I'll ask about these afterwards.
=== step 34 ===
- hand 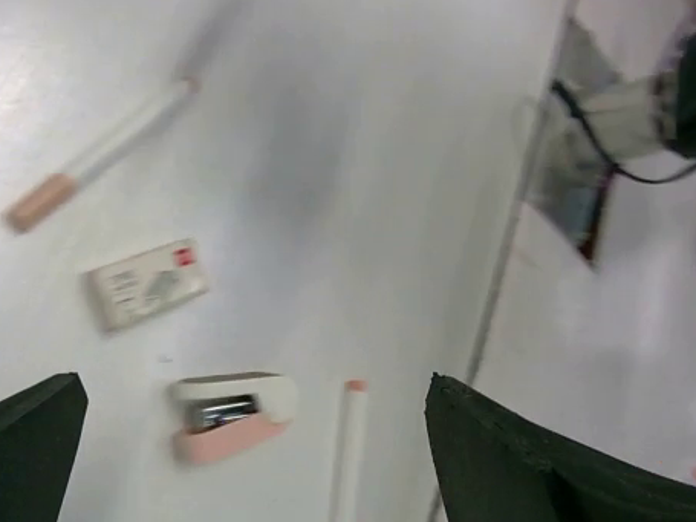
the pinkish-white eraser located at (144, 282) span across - 0.03 m.
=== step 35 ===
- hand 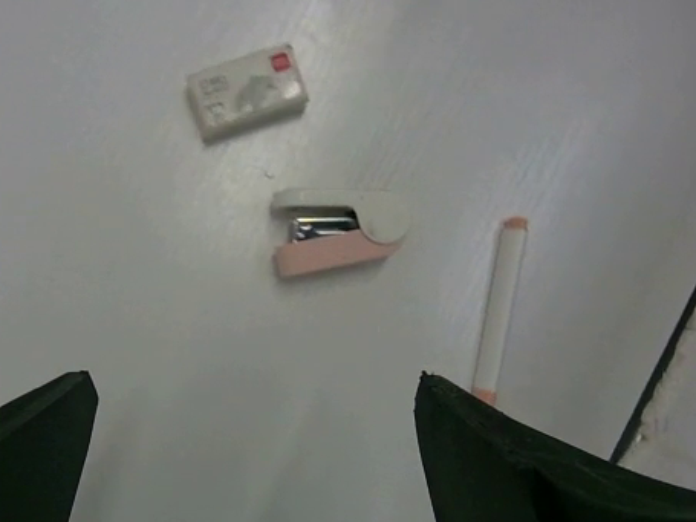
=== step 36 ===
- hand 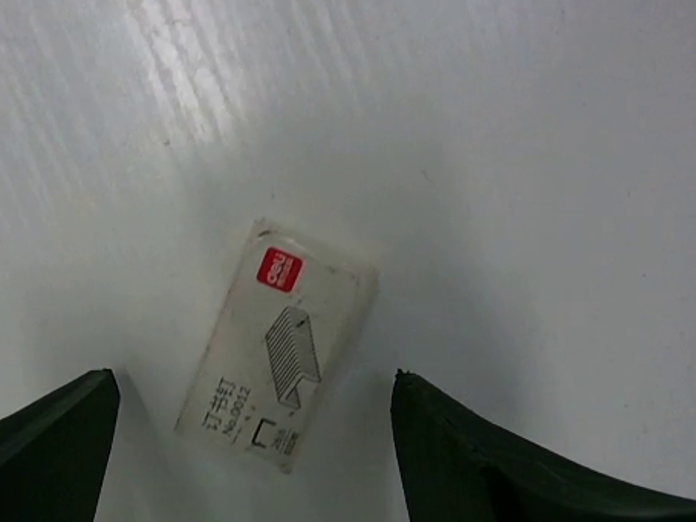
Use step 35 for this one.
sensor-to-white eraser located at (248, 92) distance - 0.29 m.
